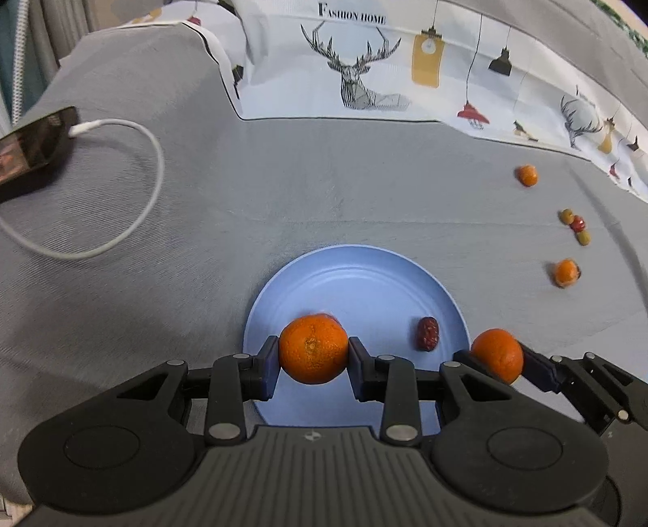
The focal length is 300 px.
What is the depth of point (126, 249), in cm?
16.6
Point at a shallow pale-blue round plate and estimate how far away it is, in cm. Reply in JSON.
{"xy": [376, 291], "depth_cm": 27.8}
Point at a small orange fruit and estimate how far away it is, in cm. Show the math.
Pixel: (314, 344)
Edges: (313, 314), (313, 384)
Size in the image = 384 − 314 = 70 px
Actual size ≈ 3.2 cm
Depth = focal length × actual size ÷ size in the image = 300 × 3.2 ÷ 70 = 13.7 cm
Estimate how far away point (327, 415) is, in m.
0.22
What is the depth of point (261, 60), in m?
0.41
